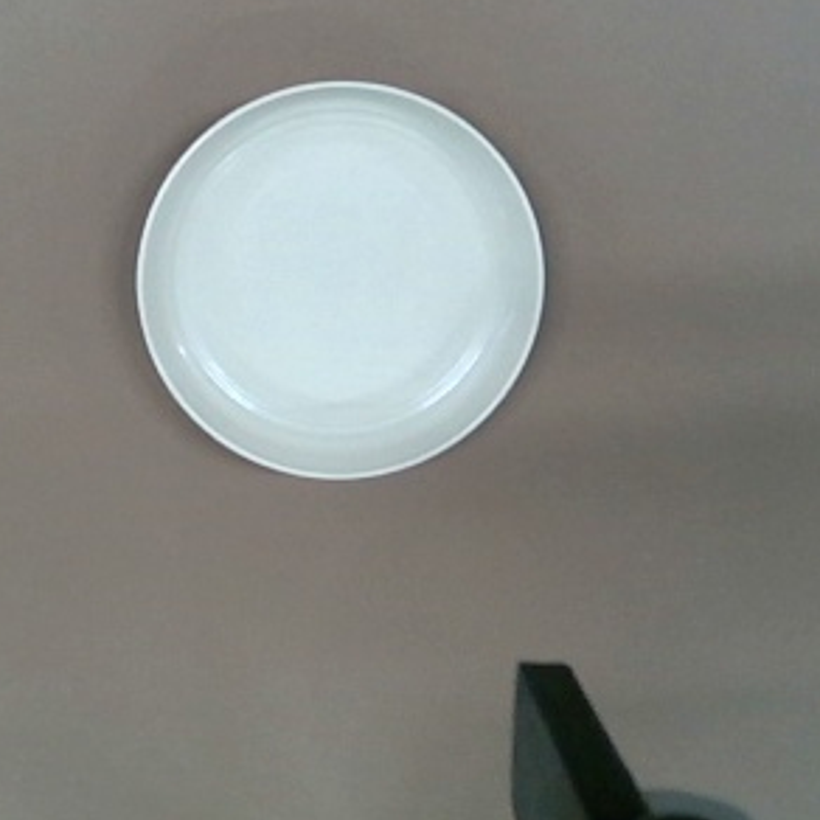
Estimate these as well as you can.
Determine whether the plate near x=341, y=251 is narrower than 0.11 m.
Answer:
no
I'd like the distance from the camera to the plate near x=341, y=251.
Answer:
I'd estimate 0.545 m.
